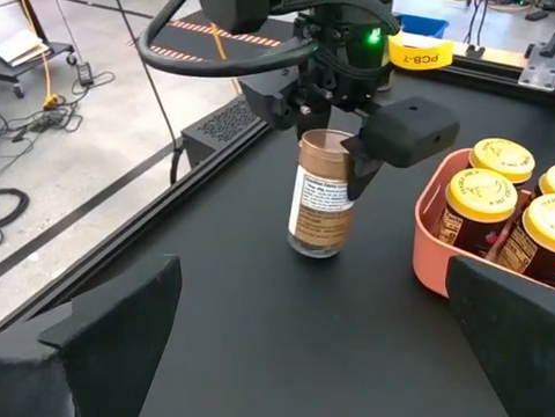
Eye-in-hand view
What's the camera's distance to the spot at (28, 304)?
Roughly 34.3 centimetres.
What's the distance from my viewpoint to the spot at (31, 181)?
Roughly 186.3 centimetres.
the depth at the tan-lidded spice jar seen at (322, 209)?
Roughly 33.5 centimetres.
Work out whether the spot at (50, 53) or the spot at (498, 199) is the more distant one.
The spot at (50, 53).
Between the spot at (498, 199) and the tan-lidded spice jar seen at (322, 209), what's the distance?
Roughly 13.9 centimetres.
